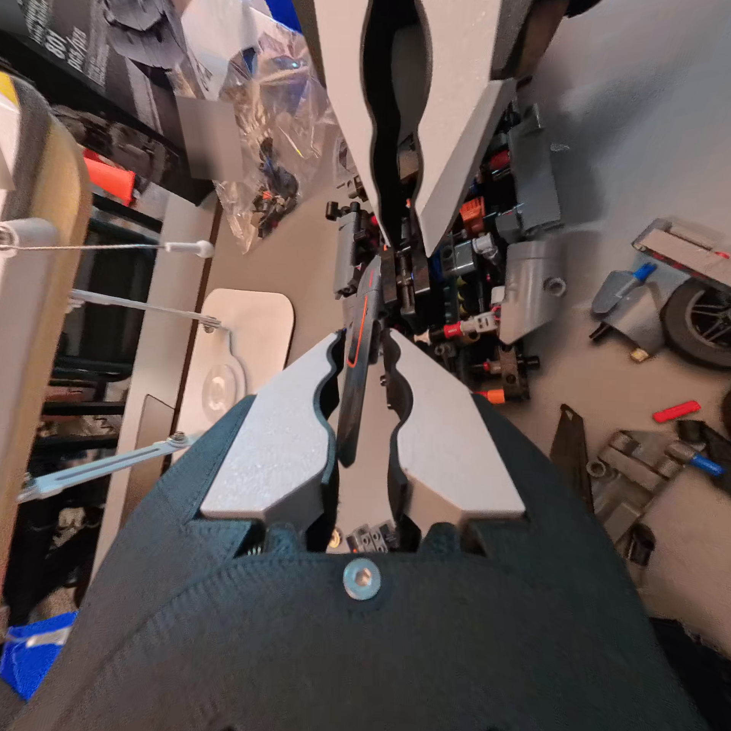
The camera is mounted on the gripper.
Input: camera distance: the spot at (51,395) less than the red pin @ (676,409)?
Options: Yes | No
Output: No
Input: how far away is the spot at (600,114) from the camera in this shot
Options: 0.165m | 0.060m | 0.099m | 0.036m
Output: 0.165m
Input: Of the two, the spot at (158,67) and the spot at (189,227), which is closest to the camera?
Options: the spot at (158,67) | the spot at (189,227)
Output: the spot at (158,67)
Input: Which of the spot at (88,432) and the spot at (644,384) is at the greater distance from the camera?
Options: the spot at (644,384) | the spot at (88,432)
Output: the spot at (88,432)
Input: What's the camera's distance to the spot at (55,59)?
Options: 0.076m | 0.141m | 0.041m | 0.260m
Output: 0.260m
